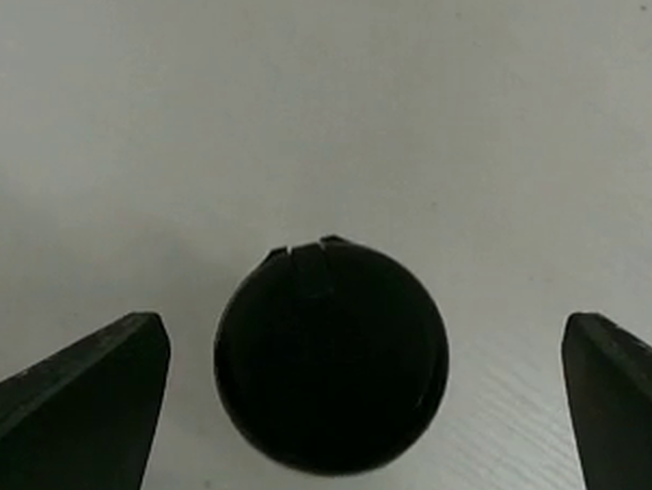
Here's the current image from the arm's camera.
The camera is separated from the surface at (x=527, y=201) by 26.1 centimeters.
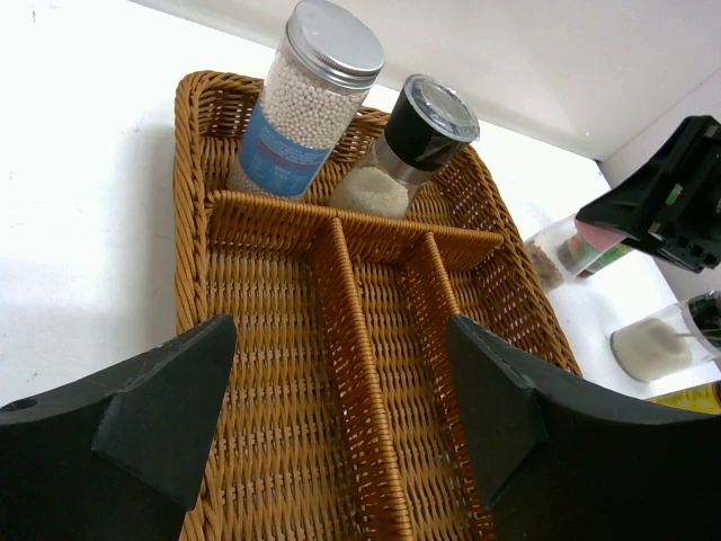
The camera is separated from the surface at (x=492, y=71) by 60.8 centimeters.
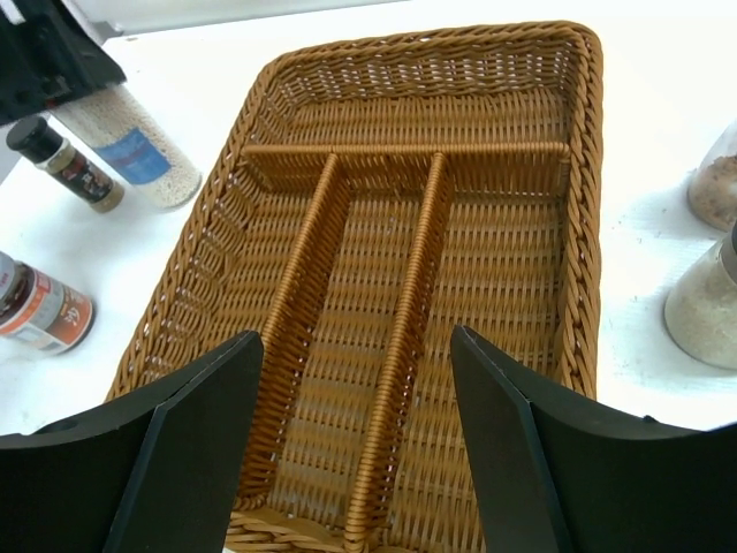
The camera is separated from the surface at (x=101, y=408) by 8.5 centimeters.
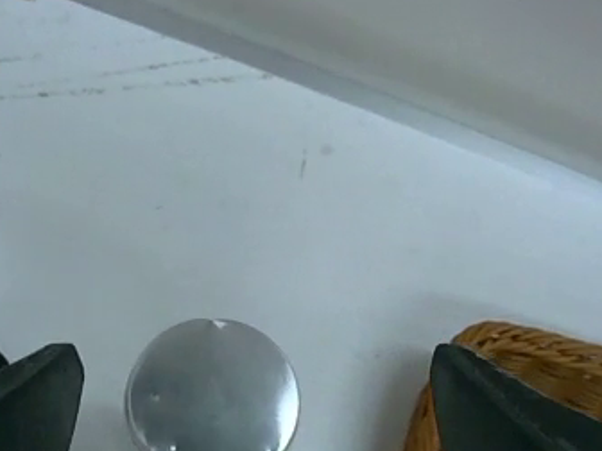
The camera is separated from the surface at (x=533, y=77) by 47.8 centimeters.
